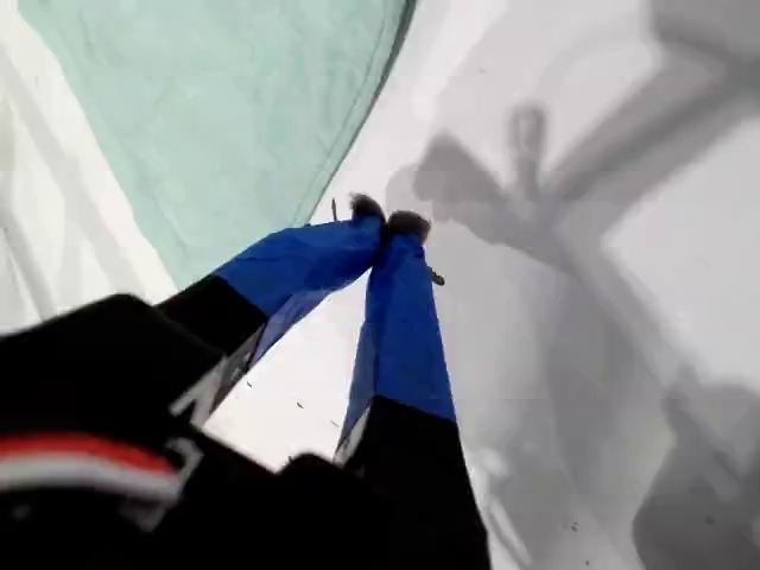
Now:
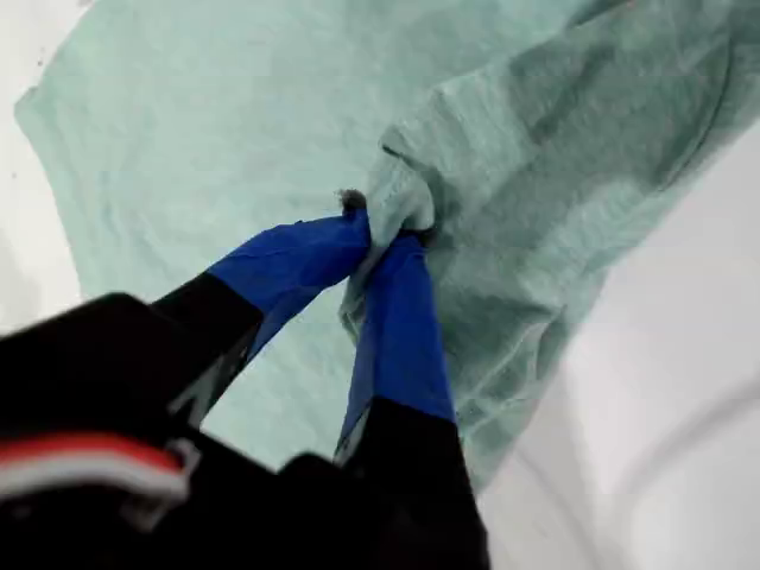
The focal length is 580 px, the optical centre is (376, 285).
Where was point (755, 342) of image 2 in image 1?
out of view
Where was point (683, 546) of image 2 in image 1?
out of view
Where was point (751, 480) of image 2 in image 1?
out of view
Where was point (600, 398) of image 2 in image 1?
out of view
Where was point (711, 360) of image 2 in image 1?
out of view
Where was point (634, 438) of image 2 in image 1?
out of view
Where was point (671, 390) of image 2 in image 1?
out of view
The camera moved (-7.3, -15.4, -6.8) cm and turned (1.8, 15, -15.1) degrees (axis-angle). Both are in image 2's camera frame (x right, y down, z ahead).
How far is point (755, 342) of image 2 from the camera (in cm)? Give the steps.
Same point in image 1: out of view, so can't triangulate
Depth by eye ≈ 16.3 cm
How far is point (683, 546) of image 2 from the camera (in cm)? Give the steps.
Same point in image 1: out of view, so can't triangulate
Depth by eye ≈ 17.2 cm
